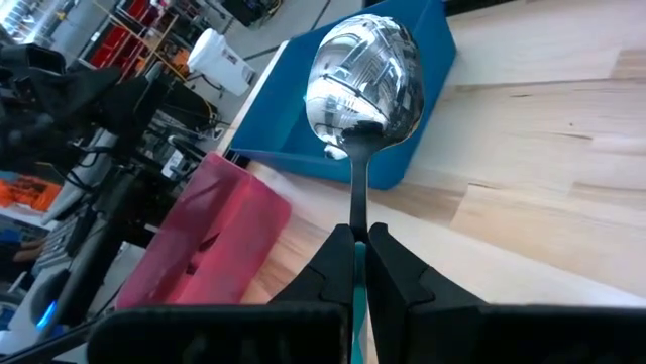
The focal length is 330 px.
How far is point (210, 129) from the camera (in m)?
3.370
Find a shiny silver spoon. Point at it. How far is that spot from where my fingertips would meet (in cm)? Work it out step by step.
Where the fingertips would meet: pixel (357, 239), depth ≈ 10.9 cm
Shiny silver spoon: pixel (364, 99), depth ≈ 10.2 cm
Forward = object depth − fingertip depth = 10.2 − 10.9 = -0.7 cm
Right of the fingertips ≈ 0.2 cm
Down from the fingertips ≈ -4.5 cm
Straight-line distance = √(forward² + right² + down²) = √((-0.7)² + 0.2² + (-4.5)²) = 4.6 cm
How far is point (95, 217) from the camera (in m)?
0.847
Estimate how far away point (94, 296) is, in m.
0.750
